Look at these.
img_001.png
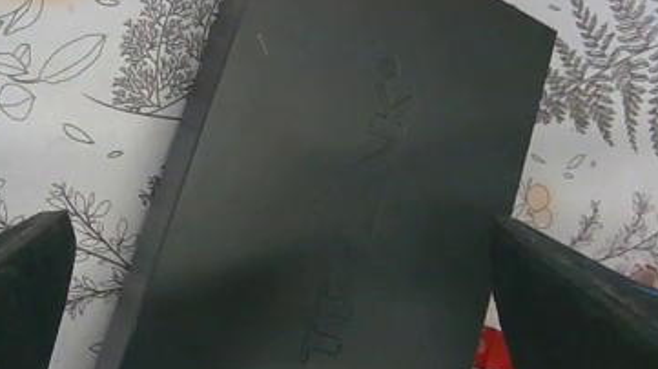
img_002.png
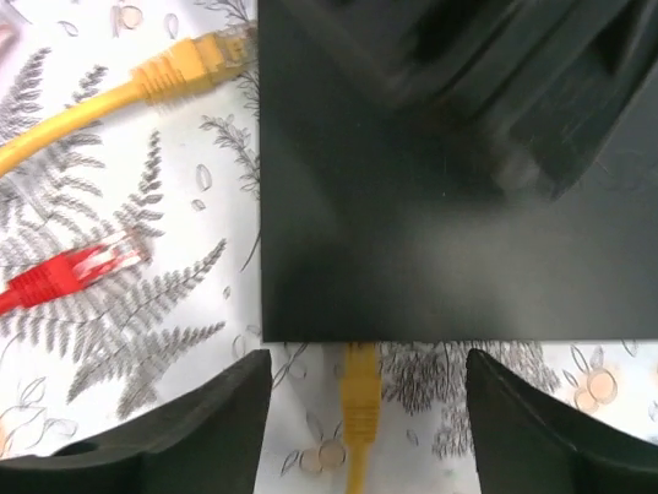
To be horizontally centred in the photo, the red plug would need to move right.
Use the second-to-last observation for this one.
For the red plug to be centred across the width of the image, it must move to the left.
